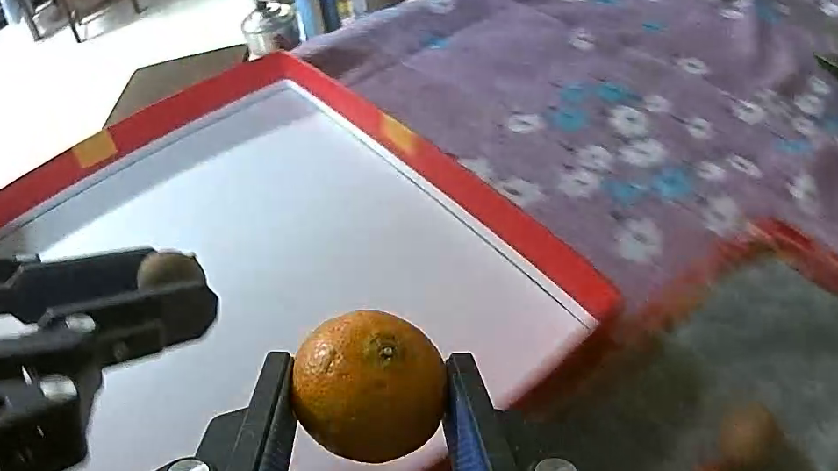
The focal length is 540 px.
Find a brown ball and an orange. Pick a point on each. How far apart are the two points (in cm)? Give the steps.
Brown ball: pixel (751, 435), depth ≈ 13.1 cm
Orange: pixel (366, 379), depth ≈ 10.4 cm
Gap in the image plane ≈ 12.9 cm
Depth gap = 13.1 − 10.4 = 2.7 cm
Distance = √(gap in the image plane² + depth gap²) = √(12.9² + 2.7²) = 13.2 cm
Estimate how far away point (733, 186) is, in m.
0.225
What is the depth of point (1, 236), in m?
0.282
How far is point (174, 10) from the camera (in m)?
2.574
